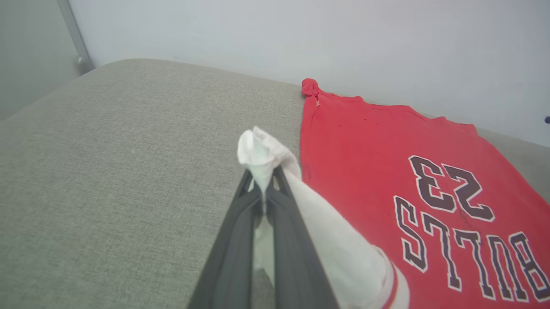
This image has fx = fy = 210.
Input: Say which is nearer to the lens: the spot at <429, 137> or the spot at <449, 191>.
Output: the spot at <449, 191>
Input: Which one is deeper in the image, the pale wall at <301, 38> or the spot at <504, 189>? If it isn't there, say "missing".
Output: the pale wall at <301, 38>
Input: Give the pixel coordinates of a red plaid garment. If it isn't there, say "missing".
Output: missing
